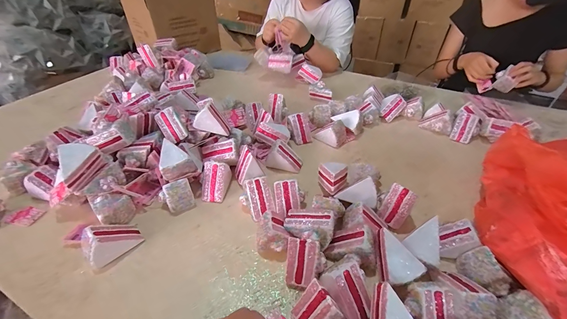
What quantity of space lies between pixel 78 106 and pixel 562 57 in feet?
6.47

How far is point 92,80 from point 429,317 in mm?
1445

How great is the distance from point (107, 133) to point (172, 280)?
1.214 ft

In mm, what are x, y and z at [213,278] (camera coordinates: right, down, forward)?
(-128, 217, 466)

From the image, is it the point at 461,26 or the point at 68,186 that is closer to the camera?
the point at 68,186

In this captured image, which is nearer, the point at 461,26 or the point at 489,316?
the point at 489,316

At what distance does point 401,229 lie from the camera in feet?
1.82

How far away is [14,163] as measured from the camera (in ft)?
2.06

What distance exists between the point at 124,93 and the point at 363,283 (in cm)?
91.0

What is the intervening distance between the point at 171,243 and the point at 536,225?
66.5 cm

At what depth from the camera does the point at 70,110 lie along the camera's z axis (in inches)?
39.90

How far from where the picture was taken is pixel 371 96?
35.17 inches

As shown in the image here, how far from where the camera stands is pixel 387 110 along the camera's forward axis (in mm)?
879

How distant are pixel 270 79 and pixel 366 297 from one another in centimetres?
96.1

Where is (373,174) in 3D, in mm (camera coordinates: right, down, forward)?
(211, 35, 598)

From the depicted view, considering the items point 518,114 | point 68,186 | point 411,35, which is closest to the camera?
point 68,186

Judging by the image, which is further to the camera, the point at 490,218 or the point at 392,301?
the point at 490,218

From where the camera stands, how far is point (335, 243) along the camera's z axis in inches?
19.28

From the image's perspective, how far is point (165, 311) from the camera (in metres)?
0.43

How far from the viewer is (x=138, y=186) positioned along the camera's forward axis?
60.7 centimetres

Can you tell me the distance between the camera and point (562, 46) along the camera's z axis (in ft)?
3.50

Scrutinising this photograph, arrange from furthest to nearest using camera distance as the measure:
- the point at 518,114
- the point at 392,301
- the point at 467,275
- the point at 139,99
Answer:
the point at 518,114 > the point at 139,99 > the point at 467,275 > the point at 392,301

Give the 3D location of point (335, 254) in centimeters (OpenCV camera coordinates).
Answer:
(9.8, 17.7, 47.5)
